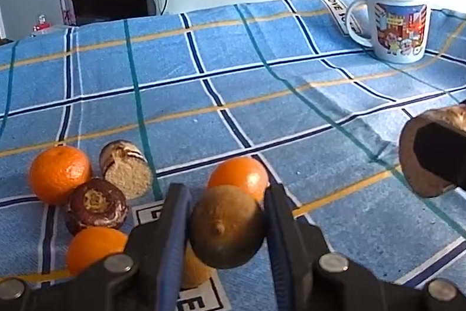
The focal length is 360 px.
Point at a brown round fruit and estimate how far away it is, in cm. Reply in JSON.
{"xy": [227, 223], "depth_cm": 10.5}
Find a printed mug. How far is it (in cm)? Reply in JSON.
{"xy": [398, 6], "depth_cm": 39.6}
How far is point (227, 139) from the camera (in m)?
0.301
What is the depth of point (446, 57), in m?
0.415
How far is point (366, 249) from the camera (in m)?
0.181
